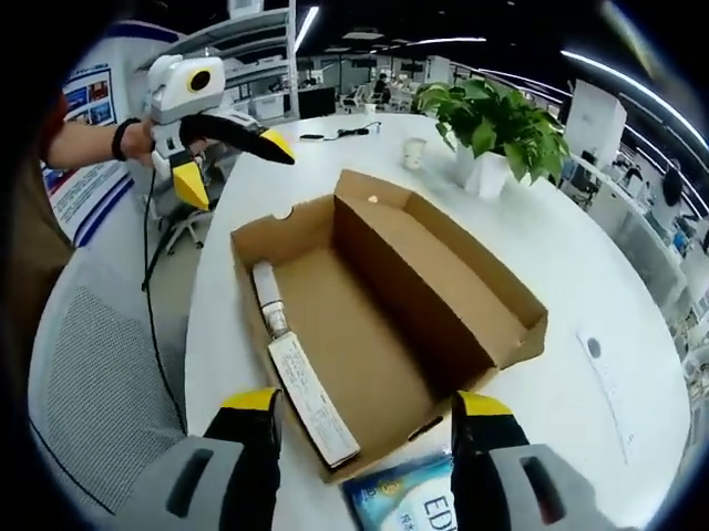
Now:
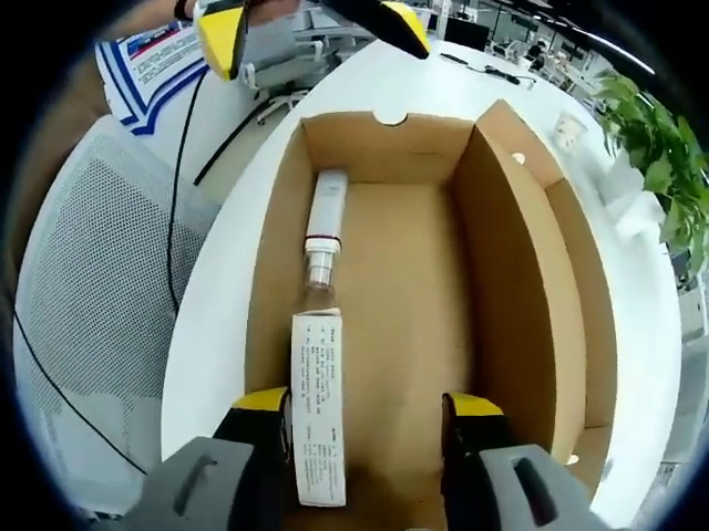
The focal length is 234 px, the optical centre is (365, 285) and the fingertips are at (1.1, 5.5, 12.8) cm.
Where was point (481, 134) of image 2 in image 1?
[340, 199]
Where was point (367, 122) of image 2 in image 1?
[271, 222]
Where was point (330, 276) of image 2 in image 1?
[286, 323]
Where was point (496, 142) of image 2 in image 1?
[353, 198]
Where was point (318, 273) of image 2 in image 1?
[278, 324]
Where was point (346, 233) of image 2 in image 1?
[284, 297]
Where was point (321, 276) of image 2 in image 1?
[281, 324]
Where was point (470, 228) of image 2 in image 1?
[358, 261]
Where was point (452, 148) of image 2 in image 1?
[327, 216]
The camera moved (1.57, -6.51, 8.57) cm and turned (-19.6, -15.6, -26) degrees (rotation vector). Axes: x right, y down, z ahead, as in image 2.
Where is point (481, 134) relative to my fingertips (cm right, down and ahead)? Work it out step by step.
In image 1: (340, 199)
Lens distortion: too large to triangulate
Estimated depth ≈ 15.0 cm
Right of the camera ≈ 9.8 cm
Down from the camera ≈ -12.8 cm
Offset = (right, down, depth) - fingertips = (9.8, -12.8, 15.0) - (1.1, 5.5, 12.8) = (8.7, -18.3, 2.2) cm
Is that point where the fingertips would close? no
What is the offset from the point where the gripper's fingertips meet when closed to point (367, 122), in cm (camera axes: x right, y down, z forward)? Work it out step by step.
In image 1: (271, 222)
Lens distortion: too large to triangulate
Estimated depth ≈ 15.9 cm
Right of the camera ≈ 0.1 cm
Down from the camera ≈ -13.5 cm
Offset = (right, down, depth) - fingertips = (0.1, -13.5, 15.9) - (1.1, 5.5, 12.8) = (-1.0, -19.0, 3.1) cm
Is that point where the fingertips would close? no
